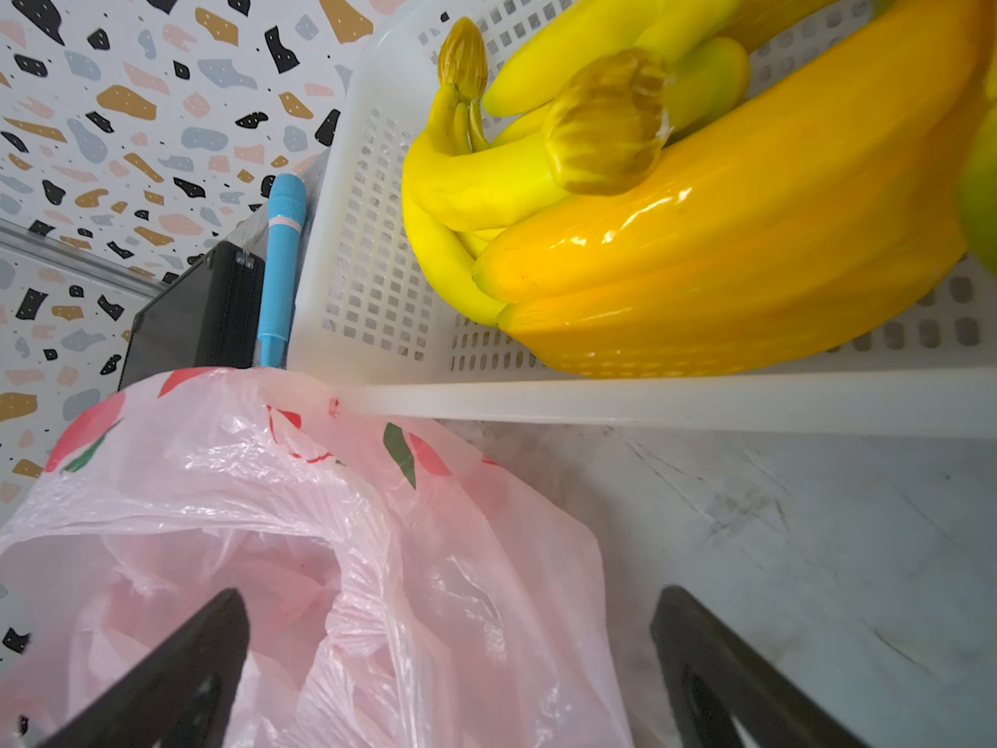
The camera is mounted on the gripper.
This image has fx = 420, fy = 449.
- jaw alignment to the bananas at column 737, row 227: Right: 94 mm, then up: 66 mm.
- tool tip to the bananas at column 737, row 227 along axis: 84 mm.
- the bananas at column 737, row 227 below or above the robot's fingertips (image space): Above.
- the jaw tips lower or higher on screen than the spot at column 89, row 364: Lower.
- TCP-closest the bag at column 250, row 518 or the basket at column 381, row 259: The bag.
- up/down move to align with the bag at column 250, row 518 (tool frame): Down: 42 mm.
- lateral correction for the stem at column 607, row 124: Right.
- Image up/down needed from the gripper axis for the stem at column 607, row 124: Up.
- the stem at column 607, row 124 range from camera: 120 mm.
